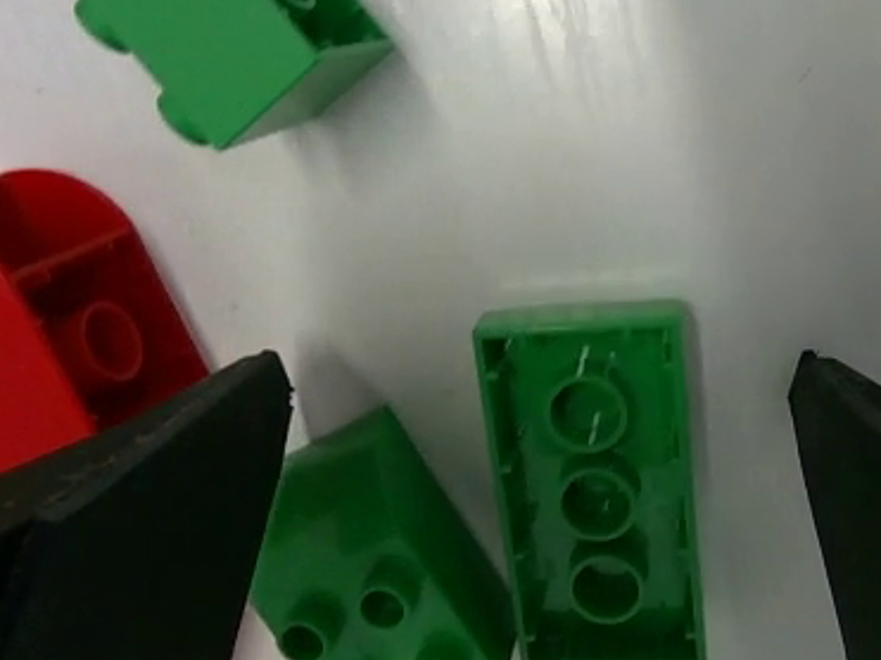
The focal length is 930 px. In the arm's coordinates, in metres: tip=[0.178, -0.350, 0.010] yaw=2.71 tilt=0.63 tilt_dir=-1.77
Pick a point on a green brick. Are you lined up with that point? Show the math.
Green brick: at (582, 383)
Going straight down, the gripper lands at: (536, 380)
Gap right in the image ≈ 0.007 m
Gap up in the image ≈ 0.000 m
Image right, in the arm's axes = (cos(yaw), sin(yaw)) = (cos(2.71), sin(2.71)) = (-0.908, 0.418)
Image up, in the arm's axes = (-sin(yaw), cos(yaw)) = (-0.418, -0.908)
Move = gap right × image right + gap up × image up = 0.007 × (-0.908, 0.418) + 0.000 × (-0.418, -0.908) = (-0.006, 0.003) m
Target = tip + move = (0.178, -0.350) + (-0.006, 0.003) = (0.172, -0.347) m
Length of the move = √((-0.006)² + 0.003²) = 0.007 m
Lined up (within 0.02 m)? 0.007 < 0.02, so yes
